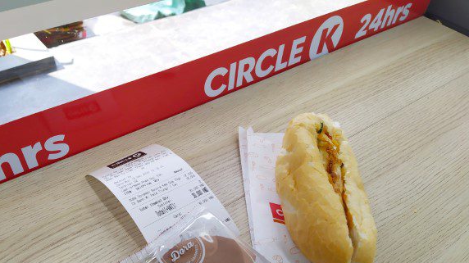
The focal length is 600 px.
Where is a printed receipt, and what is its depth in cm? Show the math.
Position in the image: (159, 189)
Endpoints: (93, 171), (236, 227)
Size in pixels = √((236 - 93)² + (227 - 171)²) = 154 px
Physical size ≈ 13.7 cm
Depth = focal length × physical size / size in pixels = 600 × 13.7 / 154 = 53.4 cm
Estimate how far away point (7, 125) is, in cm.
52.1
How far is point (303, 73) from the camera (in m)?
0.730
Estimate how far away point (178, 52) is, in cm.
63.0
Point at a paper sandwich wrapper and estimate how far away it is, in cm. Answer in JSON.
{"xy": [277, 245], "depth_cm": 52.8}
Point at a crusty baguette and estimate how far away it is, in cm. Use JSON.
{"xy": [325, 197], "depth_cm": 50.8}
